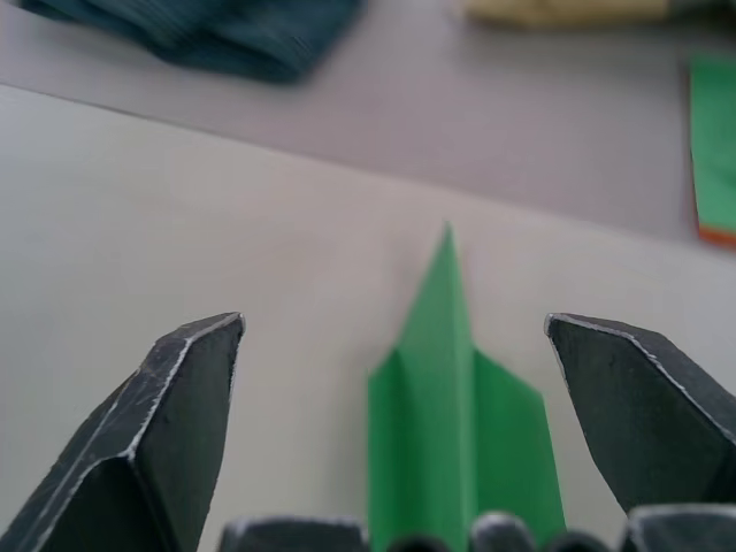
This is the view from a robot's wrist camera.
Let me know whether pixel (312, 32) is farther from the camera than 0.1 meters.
Yes.
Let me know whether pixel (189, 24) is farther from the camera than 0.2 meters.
Yes.
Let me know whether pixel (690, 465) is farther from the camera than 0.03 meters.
Yes.
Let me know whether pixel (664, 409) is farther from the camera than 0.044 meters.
Yes.
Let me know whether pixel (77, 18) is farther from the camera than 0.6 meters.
No.
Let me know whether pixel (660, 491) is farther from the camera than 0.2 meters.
No.
